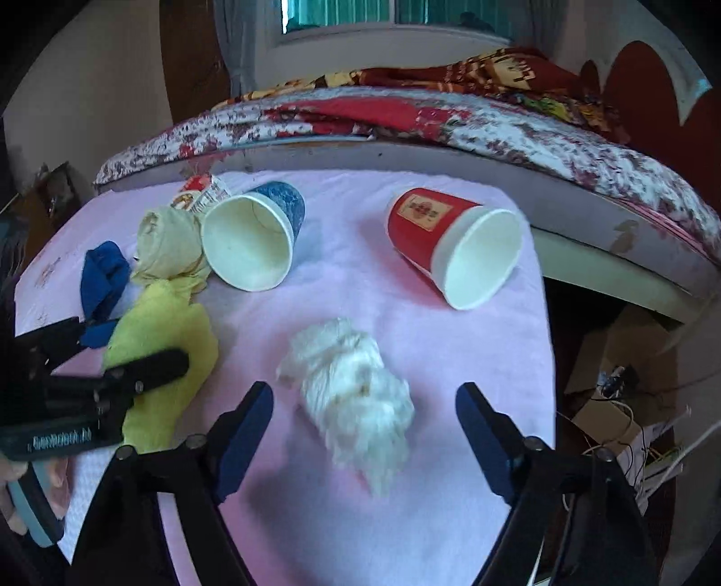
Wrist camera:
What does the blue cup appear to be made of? Paper
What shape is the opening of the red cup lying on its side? The opening of the red cup is round.
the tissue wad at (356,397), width 0.041 metres
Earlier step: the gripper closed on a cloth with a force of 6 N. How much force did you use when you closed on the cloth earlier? I closed on the cloth with a force of 6 N.
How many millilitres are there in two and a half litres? There are 2,500 millilitres in two and a half litres.
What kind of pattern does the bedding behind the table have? A floral-looking red and white print
